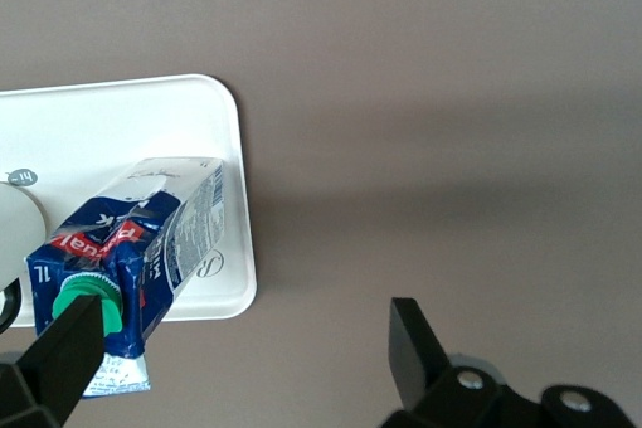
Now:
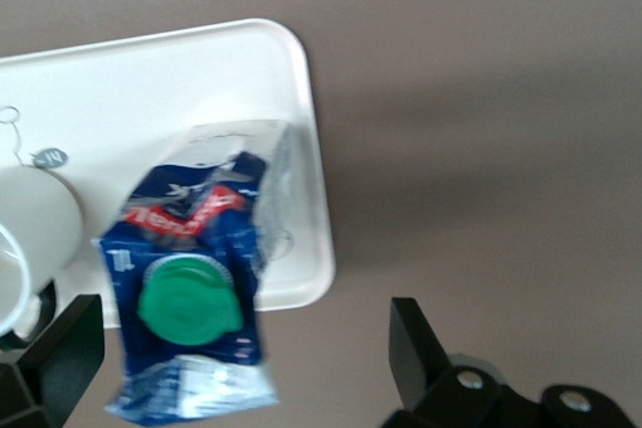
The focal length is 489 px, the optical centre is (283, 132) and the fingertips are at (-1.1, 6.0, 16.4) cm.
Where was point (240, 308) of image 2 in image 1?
[122, 315]
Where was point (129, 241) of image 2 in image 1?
[48, 260]
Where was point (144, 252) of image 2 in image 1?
[58, 269]
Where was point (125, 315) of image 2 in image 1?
[40, 316]
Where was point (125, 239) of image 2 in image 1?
[46, 259]
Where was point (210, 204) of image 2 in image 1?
[117, 235]
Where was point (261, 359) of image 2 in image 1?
[138, 355]
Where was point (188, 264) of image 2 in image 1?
[87, 281]
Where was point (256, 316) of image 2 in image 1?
[146, 323]
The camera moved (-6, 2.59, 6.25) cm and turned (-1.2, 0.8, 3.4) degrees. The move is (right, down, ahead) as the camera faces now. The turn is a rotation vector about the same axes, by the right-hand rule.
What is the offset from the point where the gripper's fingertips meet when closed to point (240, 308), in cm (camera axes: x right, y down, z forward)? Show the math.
Same point in image 1: (122, 315)
Lens distortion: small
Corrected for the turn = (122, 315) rotated by (1.2, -0.8, -3.4) degrees = (127, 314)
Parallax in x = 127 - 240 = -113 px
Pixels from centre = 127 - 283 = -156 px
Depth = (focal length * move right - pixels from centre * move ahead) / parallax = (489 * (-6) - (-156) * 6.25) / (-113) = (-2934 - (-975)) / (-113) = -1959 / (-113) = 17.3 cm
Right of the camera = (x - centre x) * depth / focal length = (240 - 283) * 17.3 / 489 = -1.5 cm
Down from the camera = (y - centre y) * depth / focal length = (308 - 132) * 17.3 / 489 = 6.2 cm
From the fingertips = (right, down, depth) - fingertips = (-1.5, 6.2, 17.3) - (-1.1, 6.0, 16.4) = (-0.4, 0.2, 0.9) cm
Between the fingers? maybe
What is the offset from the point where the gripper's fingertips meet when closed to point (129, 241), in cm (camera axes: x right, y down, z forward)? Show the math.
Same point in image 1: (48, 260)
Lens distortion: small
Corrected for the turn = (48, 260) rotated by (1.2, -0.8, -3.4) degrees = (49, 264)
Parallax in x = 49 - 129 = -80 px
Pixels from centre = 49 - 283 = -234 px
Depth = (focal length * move right - pixels from centre * move ahead) / parallax = (489 * (-6) - (-234) * 6.25) / (-80) = (-2934 - (-1462.5)) / (-80) = -1471.5 / (-80) = 18.4 cm
Right of the camera = (x - centre x) * depth / focal length = (129 - 283) * 18.4 / 489 = -5.8 cm
Down from the camera = (y - centre y) * depth / focal length = (241 - 132) * 18.4 / 489 = 4.1 cm
From the fingertips = (right, down, depth) - fingertips = (-5.8, 4.1, 18.4) - (-1.1, 6.0, 16.4) = (-4.7, -1.9, 2.0) cm
Between the fingers? no
